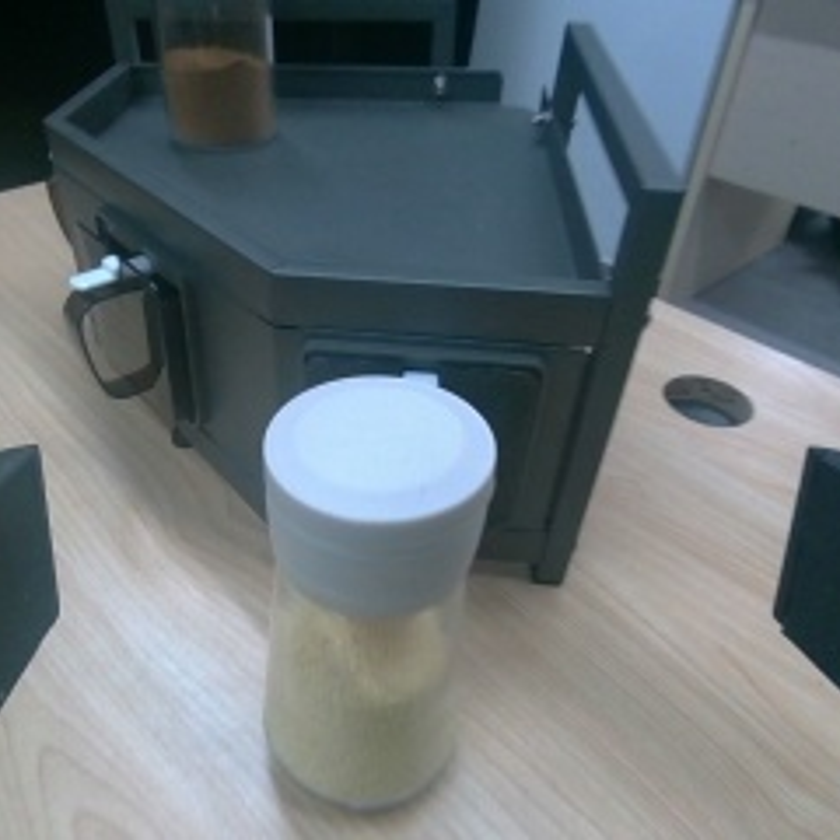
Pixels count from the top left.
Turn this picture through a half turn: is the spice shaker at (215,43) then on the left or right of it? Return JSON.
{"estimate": "right"}
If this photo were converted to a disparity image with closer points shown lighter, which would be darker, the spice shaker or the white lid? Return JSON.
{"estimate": "the spice shaker"}
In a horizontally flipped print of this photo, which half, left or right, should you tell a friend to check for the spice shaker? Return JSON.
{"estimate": "right"}
